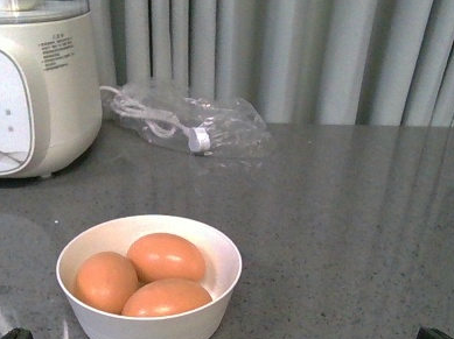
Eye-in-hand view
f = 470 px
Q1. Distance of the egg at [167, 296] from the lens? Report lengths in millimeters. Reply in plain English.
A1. The egg at [167, 296] sits 273mm from the camera.

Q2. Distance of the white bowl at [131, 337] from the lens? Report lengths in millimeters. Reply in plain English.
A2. The white bowl at [131, 337] sits 264mm from the camera.

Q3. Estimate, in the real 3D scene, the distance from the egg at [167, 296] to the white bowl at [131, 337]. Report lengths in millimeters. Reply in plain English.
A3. The straight-line distance between the egg at [167, 296] and the white bowl at [131, 337] is 31mm.

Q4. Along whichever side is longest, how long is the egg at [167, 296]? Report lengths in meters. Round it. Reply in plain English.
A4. The real-world length of the egg at [167, 296] comes to approximately 0.05m.

